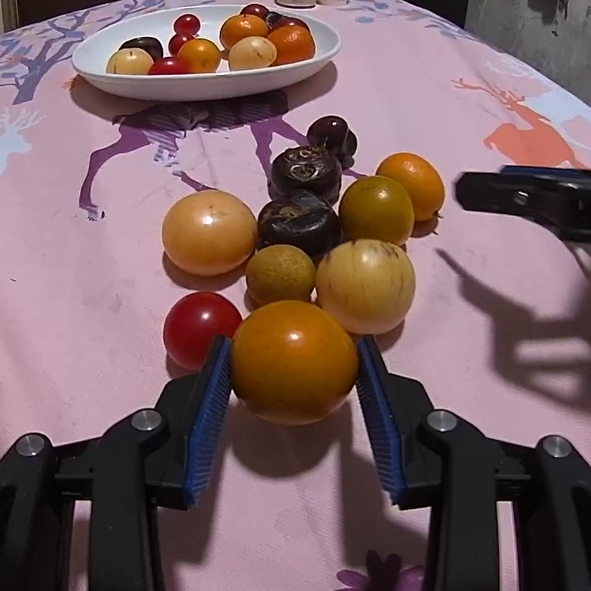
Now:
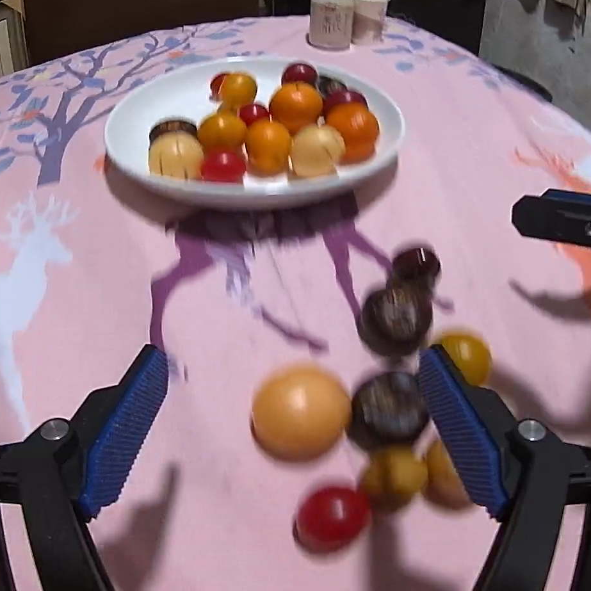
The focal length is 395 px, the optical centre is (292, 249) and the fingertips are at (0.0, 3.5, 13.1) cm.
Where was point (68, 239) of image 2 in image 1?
[30, 136]
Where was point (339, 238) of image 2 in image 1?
[265, 126]
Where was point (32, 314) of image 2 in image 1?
out of view
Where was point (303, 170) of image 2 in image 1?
[237, 68]
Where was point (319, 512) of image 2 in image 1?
[184, 315]
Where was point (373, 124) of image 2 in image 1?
[308, 40]
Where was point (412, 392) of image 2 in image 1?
[312, 212]
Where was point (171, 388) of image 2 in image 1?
[87, 227]
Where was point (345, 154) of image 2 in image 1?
[276, 59]
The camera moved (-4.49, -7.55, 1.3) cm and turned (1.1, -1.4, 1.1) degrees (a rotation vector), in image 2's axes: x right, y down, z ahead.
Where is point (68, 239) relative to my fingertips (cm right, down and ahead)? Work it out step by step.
Same point in image 1: (30, 136)
Lens distortion: too large to triangulate
Estimated depth ~ 25.1 cm
Right of the camera ~ -16.1 cm
Down from the camera ~ -0.7 cm
From the fingertips = (right, down, depth) - fingertips = (-16.1, -0.7, 25.1) - (0.0, 3.5, 13.1) = (-16.1, -4.2, 12.0) cm
Is that point where the fingertips would close? no
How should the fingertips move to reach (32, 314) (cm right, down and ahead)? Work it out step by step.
Same point in image 1: out of view, so can't triangulate
Estimated depth ~ 20.3 cm
Right of the camera ~ -16.1 cm
Down from the camera ~ 4.0 cm
From the fingertips = (right, down, depth) - fingertips = (-16.1, 4.0, 20.3) - (0.0, 3.5, 13.1) = (-16.1, 0.5, 7.2) cm
Is that point where the fingertips would close? no
